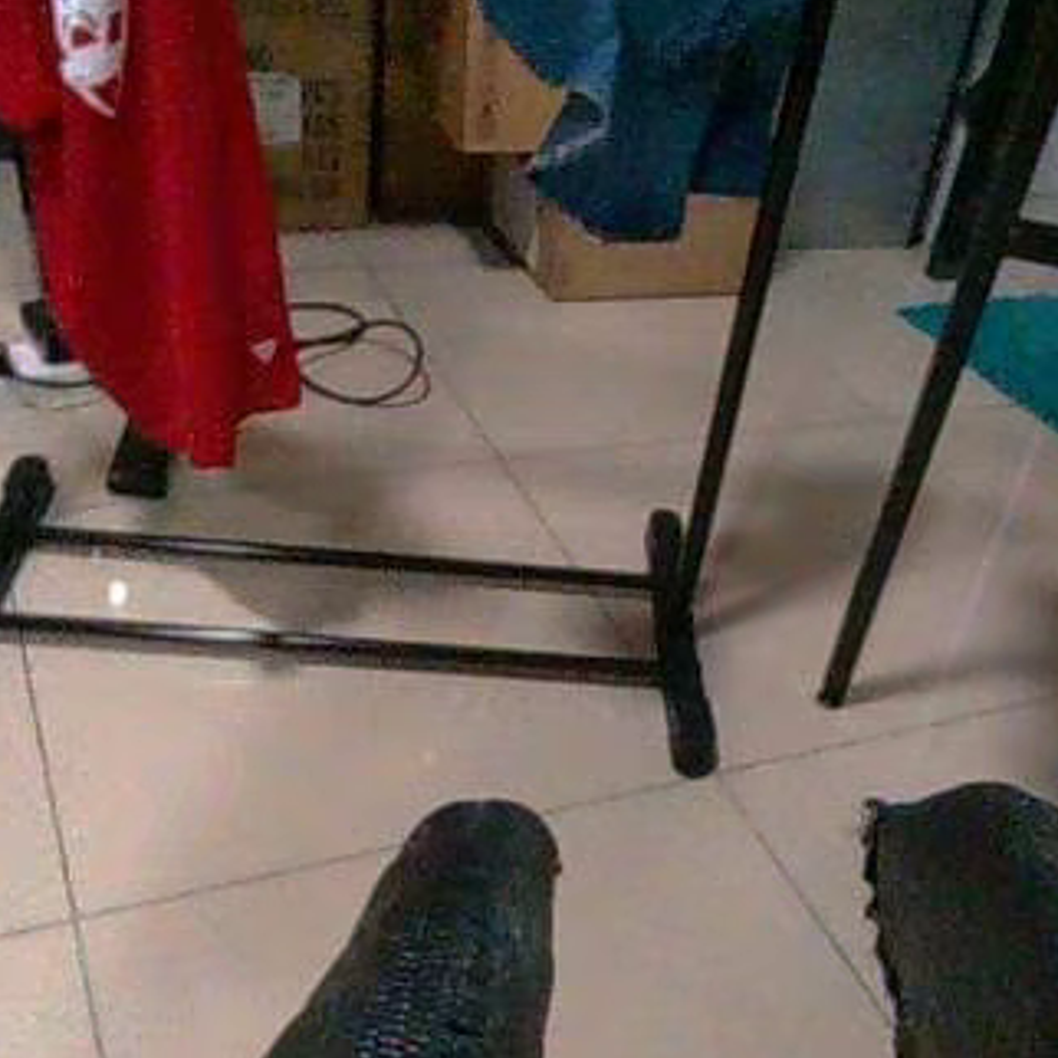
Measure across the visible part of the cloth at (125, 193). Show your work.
Physical size ≈ 17.3 cm
Edge pixels: (32, 212), (265, 166)
Apparent size = √((265 - 32)² + (212 - 166)²) = 237 px
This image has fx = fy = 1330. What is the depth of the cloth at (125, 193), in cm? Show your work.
Depth = focal length × physical size / apparent size = 1330 × 17.3 / 237 = 97.1 cm
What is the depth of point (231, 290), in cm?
98.2
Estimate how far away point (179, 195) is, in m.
0.914
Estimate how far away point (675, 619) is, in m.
1.187
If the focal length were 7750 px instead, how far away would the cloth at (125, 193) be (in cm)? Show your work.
Depth = focal length × physical size / apparent size = 7750 × 17.3 / 237 = 565.7 cm
